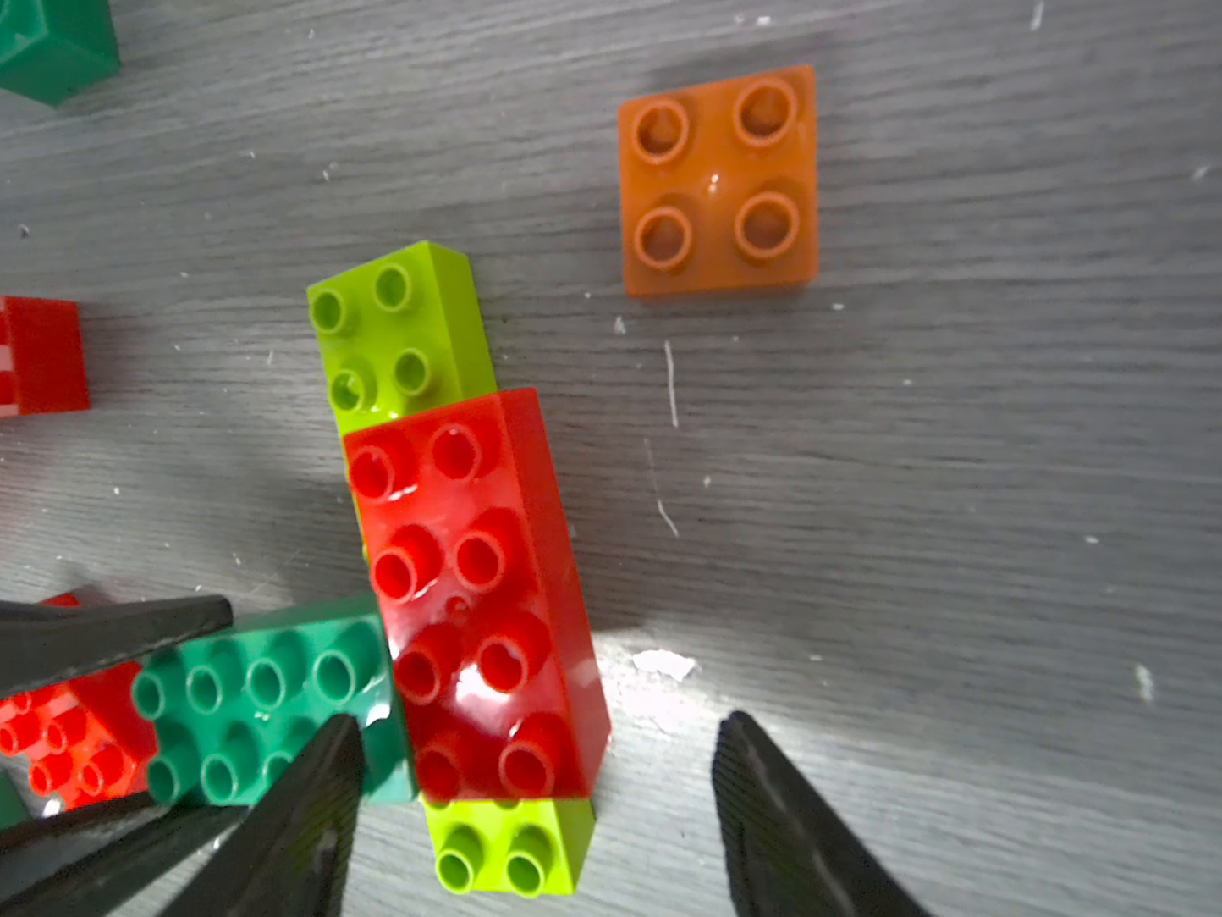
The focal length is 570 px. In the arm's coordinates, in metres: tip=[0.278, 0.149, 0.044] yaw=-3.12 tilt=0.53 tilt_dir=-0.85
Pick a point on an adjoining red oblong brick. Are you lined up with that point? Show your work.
Adjoining red oblong brick: pixel (471, 568)
Spot straight below the gripper: (555, 733)
Gap right in the picture ≈ -0.014 m
Gap up in the picture ≈ 0.025 m
Picture right, in the arm's axes = (cos(yaw), sin(yaw)) = (cos(-3.12), sin(-3.12)) = (-1.000, -0.022)
Picture up, in the arm's axes = (-sin(yaw), cos(yaw)) = (0.022, -1.000)
Move = gap right × picture right + gap up × picture up = -0.014 × (-1.000, -0.022) + 0.025 × (0.022, -1.000) = (0.015, -0.025) m
Goal = tip + move = (0.278, 0.149) + (0.015, -0.025) = (0.293, 0.124) m
Distance to move = √(0.015² + (-0.025)²) = 0.029 m
Lined up (within 0.02 m)? 0.029 ≥ 0.02, so no
